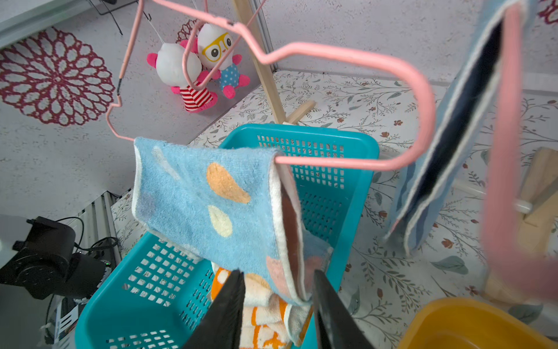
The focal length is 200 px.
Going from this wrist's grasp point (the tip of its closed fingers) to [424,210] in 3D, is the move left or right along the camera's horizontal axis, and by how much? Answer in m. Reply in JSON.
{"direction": "right", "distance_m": 0.140}

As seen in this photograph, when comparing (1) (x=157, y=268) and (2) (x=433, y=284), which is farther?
(1) (x=157, y=268)

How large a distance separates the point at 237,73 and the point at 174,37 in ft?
0.671

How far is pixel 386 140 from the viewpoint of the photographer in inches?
15.02

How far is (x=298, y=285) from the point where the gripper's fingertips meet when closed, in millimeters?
84

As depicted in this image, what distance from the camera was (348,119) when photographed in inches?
17.98

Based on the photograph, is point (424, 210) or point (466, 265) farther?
point (466, 265)

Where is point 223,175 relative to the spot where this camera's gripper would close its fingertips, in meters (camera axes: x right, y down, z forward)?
(-0.049, -0.047, 0.082)

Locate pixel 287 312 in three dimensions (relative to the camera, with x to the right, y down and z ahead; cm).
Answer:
(1.1, 13.0, 19.2)

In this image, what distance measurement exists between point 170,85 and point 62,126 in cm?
28.1

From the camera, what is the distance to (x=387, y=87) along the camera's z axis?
1.585ft

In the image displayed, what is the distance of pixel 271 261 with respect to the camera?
0.166 m

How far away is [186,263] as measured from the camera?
314mm

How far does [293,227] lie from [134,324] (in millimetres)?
266

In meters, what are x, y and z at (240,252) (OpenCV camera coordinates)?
(-0.041, 0.086, 0.221)

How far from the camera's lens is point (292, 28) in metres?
0.660

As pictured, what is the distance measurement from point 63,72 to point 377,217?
746mm

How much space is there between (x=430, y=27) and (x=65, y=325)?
0.914 m

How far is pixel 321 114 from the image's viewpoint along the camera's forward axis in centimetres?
50.2

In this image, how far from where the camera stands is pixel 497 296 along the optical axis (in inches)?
7.93

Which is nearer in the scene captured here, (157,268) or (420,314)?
(420,314)

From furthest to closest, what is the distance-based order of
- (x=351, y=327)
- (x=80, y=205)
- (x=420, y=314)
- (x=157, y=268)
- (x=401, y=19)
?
1. (x=80, y=205)
2. (x=401, y=19)
3. (x=157, y=268)
4. (x=420, y=314)
5. (x=351, y=327)

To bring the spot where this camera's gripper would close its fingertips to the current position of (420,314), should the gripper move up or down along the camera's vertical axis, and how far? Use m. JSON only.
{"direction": "down", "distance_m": 0.075}

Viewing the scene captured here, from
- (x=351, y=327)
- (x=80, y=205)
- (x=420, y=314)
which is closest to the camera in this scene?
(x=351, y=327)

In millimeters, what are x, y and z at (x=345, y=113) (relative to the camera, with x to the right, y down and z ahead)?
(167, -128, 471)

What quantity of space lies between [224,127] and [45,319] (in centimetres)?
54.4

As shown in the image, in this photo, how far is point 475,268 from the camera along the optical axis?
0.225 meters
